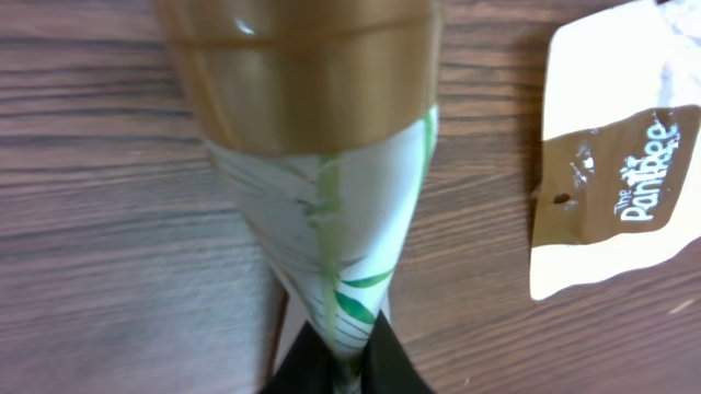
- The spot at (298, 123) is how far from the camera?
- 13.9 centimeters
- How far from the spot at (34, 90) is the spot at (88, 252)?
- 6.0 centimeters
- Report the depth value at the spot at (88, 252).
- 13.6 centimeters
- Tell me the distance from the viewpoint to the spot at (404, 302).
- 18.9 centimeters
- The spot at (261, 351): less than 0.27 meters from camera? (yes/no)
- yes
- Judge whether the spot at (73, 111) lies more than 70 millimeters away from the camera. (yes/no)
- yes
